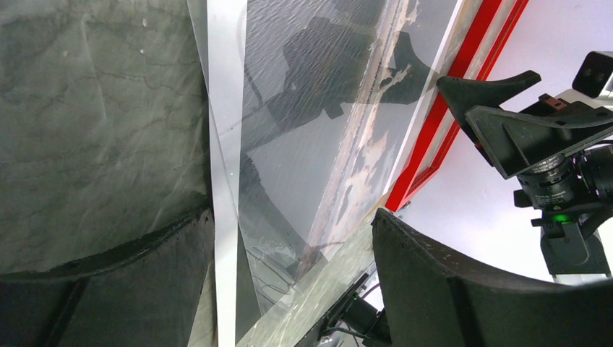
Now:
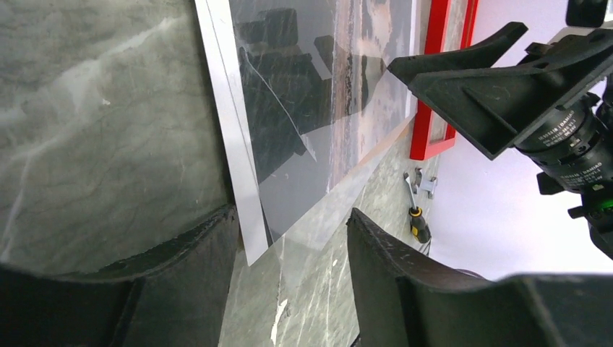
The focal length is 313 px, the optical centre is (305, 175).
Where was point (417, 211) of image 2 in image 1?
hidden
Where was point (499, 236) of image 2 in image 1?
hidden
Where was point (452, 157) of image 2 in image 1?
[431, 183]
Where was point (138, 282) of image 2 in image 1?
on the gripper
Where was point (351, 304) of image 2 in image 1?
[303, 322]
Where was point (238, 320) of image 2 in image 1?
out of view
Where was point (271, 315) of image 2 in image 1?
out of view
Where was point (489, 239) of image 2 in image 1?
hidden
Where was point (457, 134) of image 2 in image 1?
[442, 165]
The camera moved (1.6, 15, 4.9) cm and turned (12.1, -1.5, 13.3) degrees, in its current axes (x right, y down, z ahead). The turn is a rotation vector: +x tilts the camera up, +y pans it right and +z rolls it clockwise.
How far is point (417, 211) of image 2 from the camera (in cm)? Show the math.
Same point in image 1: hidden, so can't triangulate
Depth ~ 50.5 cm
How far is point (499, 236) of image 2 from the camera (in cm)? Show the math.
Same point in image 1: hidden, so can't triangulate
Depth ~ 69.6 cm
